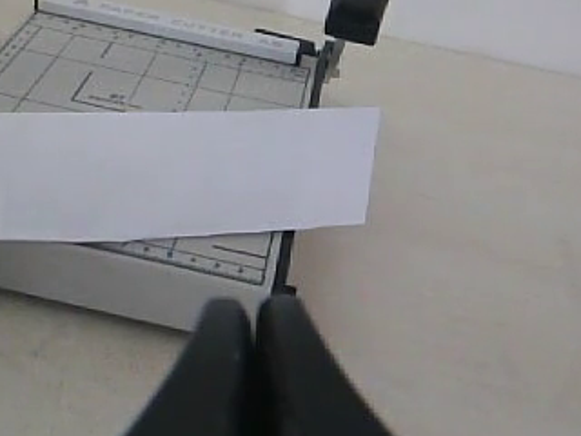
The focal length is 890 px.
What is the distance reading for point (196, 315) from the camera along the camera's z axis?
377mm

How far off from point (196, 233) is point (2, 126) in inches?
4.61

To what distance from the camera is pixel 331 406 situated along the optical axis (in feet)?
0.30

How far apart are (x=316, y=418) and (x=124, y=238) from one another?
29.5cm

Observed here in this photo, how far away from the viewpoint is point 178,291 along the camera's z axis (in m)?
0.37

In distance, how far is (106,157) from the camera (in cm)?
41.9

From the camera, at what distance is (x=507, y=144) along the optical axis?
0.57m

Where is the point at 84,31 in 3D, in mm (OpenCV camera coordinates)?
(-122, -110, 520)

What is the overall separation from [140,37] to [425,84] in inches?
8.23

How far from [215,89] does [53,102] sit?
9.0 cm

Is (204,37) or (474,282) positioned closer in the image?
(474,282)

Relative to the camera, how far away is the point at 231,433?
0.284 ft

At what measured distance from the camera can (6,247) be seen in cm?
36.9

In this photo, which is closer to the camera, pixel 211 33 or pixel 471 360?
pixel 471 360

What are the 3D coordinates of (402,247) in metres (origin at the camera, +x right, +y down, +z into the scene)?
(0.057, 0.015, 0.467)

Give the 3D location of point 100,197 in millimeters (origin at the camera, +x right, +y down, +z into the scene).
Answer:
(-84, -9, 394)

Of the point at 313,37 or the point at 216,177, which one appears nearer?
the point at 216,177

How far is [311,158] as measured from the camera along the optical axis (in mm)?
445

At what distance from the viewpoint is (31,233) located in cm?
36.7

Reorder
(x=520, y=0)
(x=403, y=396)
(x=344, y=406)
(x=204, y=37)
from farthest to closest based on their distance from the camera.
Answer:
(x=520, y=0)
(x=204, y=37)
(x=403, y=396)
(x=344, y=406)

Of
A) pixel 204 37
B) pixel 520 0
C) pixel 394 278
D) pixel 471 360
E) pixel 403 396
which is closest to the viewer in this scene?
pixel 403 396

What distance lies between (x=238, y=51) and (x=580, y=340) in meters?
0.25

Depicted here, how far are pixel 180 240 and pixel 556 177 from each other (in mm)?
271
